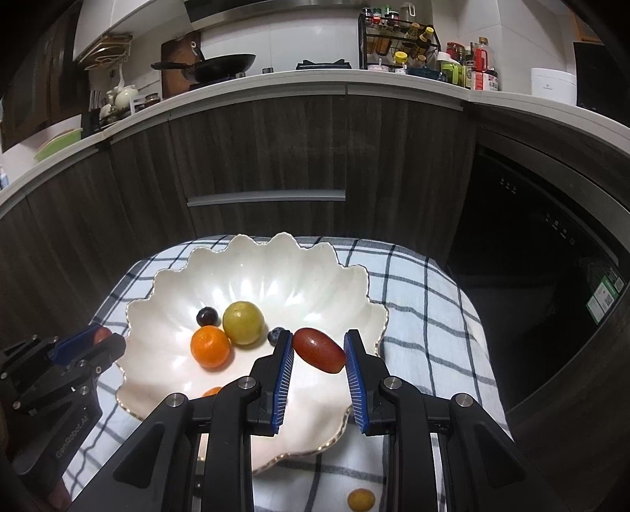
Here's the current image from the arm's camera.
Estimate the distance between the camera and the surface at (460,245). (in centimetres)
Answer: approx. 72.1 centimetres
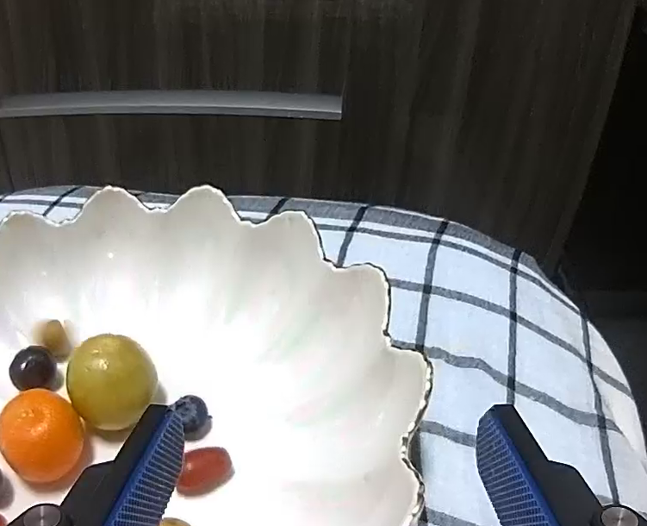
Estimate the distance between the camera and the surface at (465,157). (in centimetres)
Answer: approx. 79.7 centimetres
